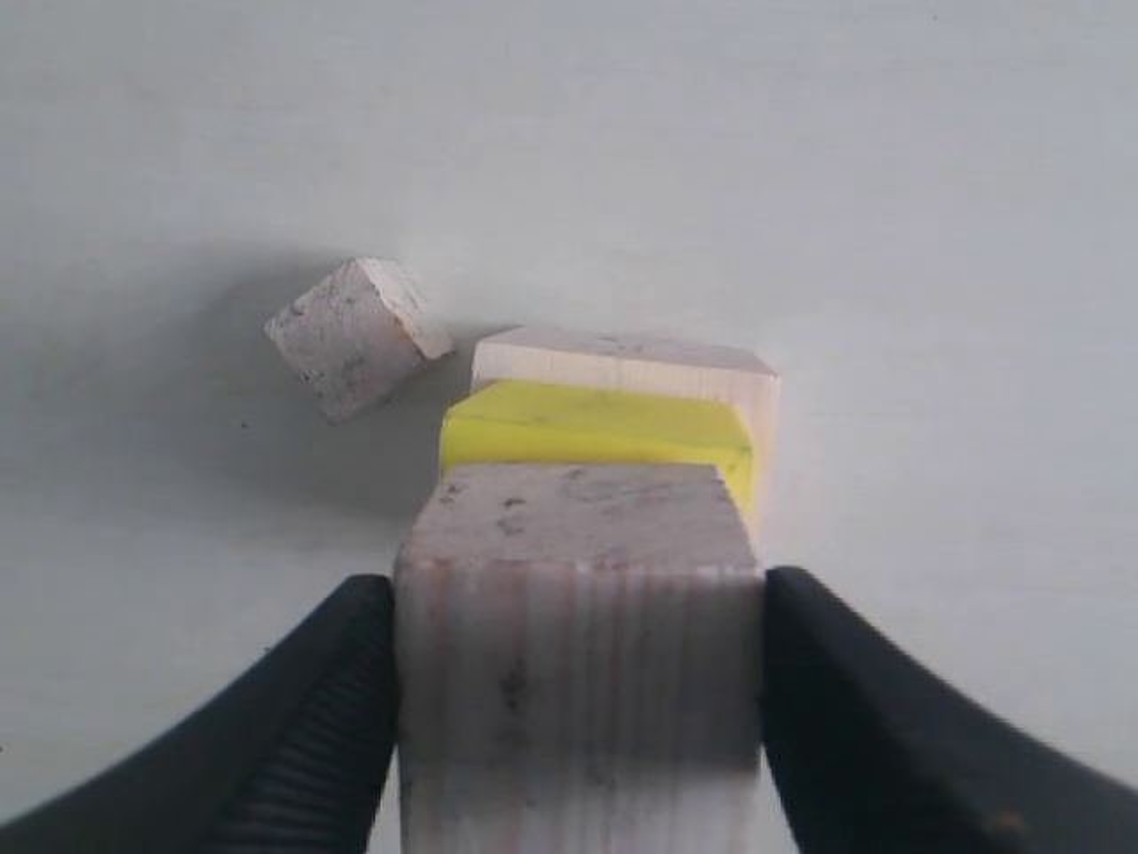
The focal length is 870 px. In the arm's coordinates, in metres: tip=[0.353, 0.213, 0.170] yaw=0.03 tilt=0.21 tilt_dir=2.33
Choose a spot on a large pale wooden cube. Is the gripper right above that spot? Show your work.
Large pale wooden cube: at (578, 604)
Going straight down, the gripper lands at: (577, 640)
Offset right in the image ~ 0.001 m
Offset up in the image ~ 0.011 m
Image right, in the arm's axes = (cos(yaw), sin(yaw)) = (cos(0.03), sin(0.03)) = (1.000, 0.030)
Image up, in the arm's axes = (-sin(yaw), cos(yaw)) = (-0.030, 1.000)
Move = offset right * image right + offset up * image up = 0.001 * (1.000, 0.030) + 0.011 * (-0.030, 1.000) = (0.001, 0.011) m
Goal = tip + move = (0.353, 0.213) + (0.001, 0.011) = (0.354, 0.224) m
Distance to move = sqrt(0.001**2 + 0.011**2) = 0.011 m
Lined up (within 0.02 m)? 0.011 < 0.02, so yes
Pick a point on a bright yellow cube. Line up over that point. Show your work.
Bright yellow cube: at (516, 422)
Going straight down, the gripper lands at: (577, 640)
Offset right in the image ~ -0.018 m
Offset up in the image ~ 0.018 m
Image right, in the arm's axes = (cos(yaw), sin(yaw)) = (cos(0.03), sin(0.03)) = (1.000, 0.030)
Image up, in the arm's axes = (-sin(yaw), cos(yaw)) = (-0.030, 1.000)
Move = offset right * image right + offset up * image up = -0.018 * (1.000, 0.030) + 0.018 * (-0.030, 1.000) = (-0.019, 0.017) m
Goal = tip + move = (0.353, 0.213) + (-0.019, 0.017) = (0.334, 0.230) m
Distance to move = sqrt((-0.019)**2 + 0.017**2) = 0.025 m
Lined up already (within 0.02 m)? 0.025 >= 0.02, so no
